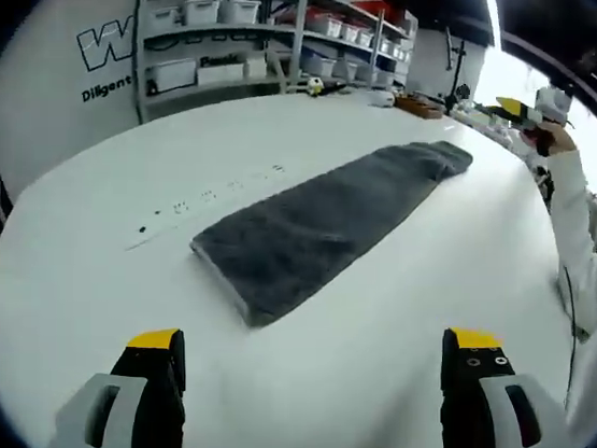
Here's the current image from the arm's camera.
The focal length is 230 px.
<question>State how much farther from the camera pixel [282, 78] is than the table near [414, 330]. Answer in a sentence.</question>
<answer>Depth difference is 115.7 cm.</answer>
<question>Work out how far pixel [282, 78] is from the table near [414, 330]. Answer in a sentence.</question>
<answer>They're about 160.5 cm apart.</answer>
<question>The long folded grey terry towel near [317, 224] — depth? Answer in a sentence.</question>
<answer>I'd say 24.5 cm.</answer>
<question>please estimate depth for pixel [203, 279]
Answer in a sentence.</question>
<answer>That's 19.7 cm.</answer>
<question>i need the depth for pixel [136, 133]
Answer in a sentence.</question>
<answer>Pixel [136, 133] sits about 53.2 cm away.</answer>
